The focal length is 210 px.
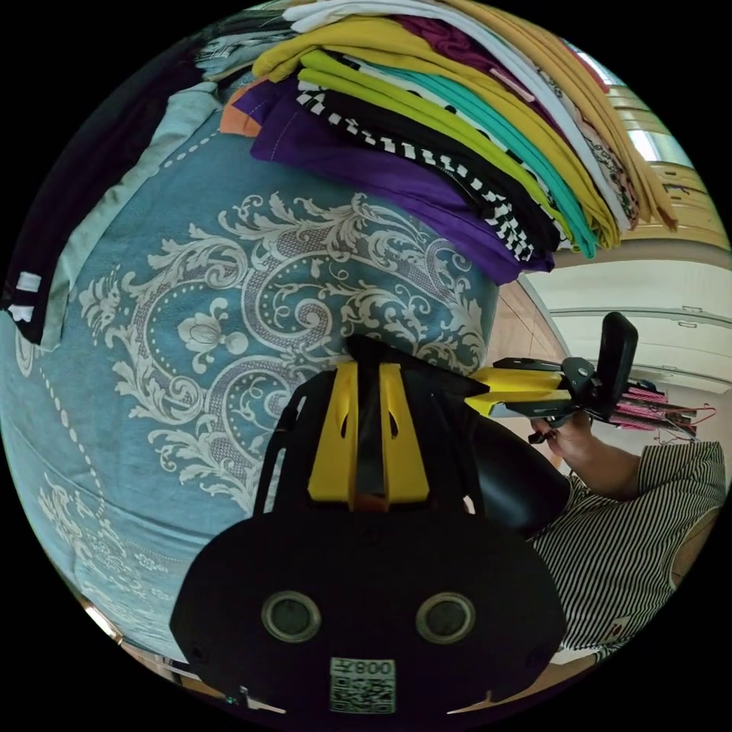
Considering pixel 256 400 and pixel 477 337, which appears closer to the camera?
pixel 256 400

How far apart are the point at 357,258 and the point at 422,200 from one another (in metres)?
0.115

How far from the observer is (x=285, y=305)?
0.210m

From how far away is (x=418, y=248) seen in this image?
0.878 feet

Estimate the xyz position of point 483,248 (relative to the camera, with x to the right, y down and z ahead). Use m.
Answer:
(0.171, -0.184, 0.259)

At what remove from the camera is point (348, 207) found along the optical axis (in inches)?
8.57

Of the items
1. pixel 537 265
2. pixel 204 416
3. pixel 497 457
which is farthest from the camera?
pixel 497 457

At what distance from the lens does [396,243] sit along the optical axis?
252 millimetres

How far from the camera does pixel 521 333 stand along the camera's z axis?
66.44 inches

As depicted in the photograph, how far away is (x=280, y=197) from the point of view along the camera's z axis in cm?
18.2

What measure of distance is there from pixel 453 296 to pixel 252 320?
0.275m

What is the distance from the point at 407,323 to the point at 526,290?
213.8 centimetres

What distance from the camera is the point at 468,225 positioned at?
0.232m

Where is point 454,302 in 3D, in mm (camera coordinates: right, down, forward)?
(130, -108, 300)

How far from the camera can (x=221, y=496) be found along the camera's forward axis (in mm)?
200

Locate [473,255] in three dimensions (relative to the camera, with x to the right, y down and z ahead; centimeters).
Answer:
(15.9, -18.0, 27.4)

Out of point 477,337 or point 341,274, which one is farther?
point 477,337

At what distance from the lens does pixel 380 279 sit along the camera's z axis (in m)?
0.251

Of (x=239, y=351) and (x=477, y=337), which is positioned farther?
(x=477, y=337)

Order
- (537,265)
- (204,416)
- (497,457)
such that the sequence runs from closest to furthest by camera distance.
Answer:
(204,416) → (537,265) → (497,457)

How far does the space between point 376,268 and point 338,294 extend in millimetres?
61

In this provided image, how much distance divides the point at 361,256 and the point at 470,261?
197 mm

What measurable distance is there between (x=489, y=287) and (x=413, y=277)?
0.579ft
